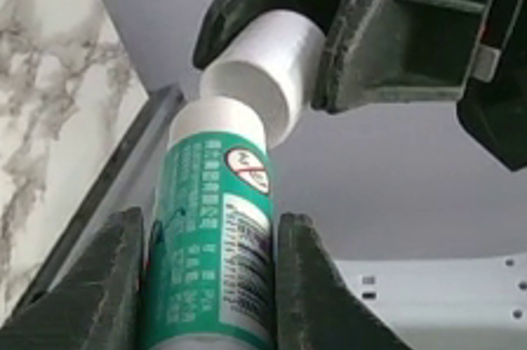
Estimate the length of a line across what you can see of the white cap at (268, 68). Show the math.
True size ≈ 1.8 cm
Edge pixels: (234, 41), (310, 100)
Size in pixels = √((310 - 234)² + (100 - 41)²) = 96 px
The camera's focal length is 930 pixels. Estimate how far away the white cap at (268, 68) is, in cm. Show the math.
Distance from the camera = focal length · true size / size in pixels = 930 · 1.8 / 96 = 17.4 cm
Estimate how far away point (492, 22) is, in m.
0.25
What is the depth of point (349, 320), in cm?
9.7
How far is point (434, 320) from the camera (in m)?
0.53
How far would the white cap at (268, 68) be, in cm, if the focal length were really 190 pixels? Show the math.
Distance from the camera = focal length · true size / size in pixels = 190 · 1.8 / 96 = 3.6 cm
